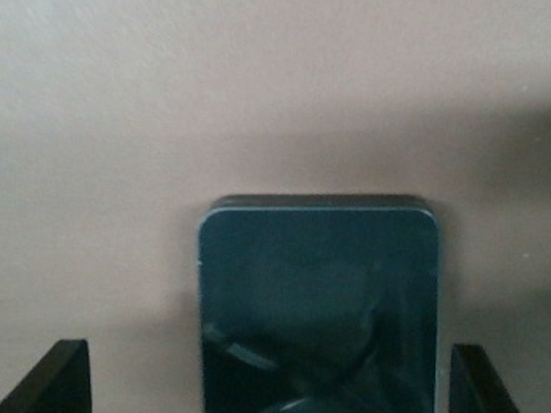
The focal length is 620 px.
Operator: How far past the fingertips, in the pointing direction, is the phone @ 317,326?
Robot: 0.023 m
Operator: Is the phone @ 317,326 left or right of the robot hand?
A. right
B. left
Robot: A
